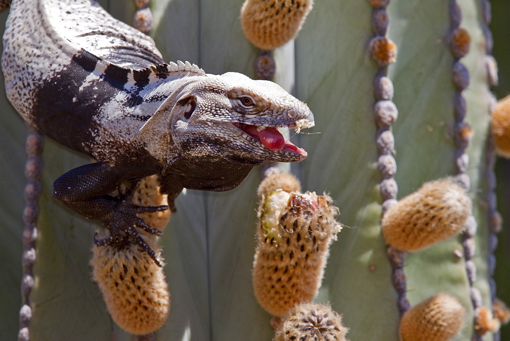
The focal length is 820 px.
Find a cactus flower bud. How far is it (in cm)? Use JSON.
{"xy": [291, 248], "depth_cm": 39.9}
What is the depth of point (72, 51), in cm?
39.9
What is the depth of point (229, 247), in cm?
45.9
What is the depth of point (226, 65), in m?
0.46
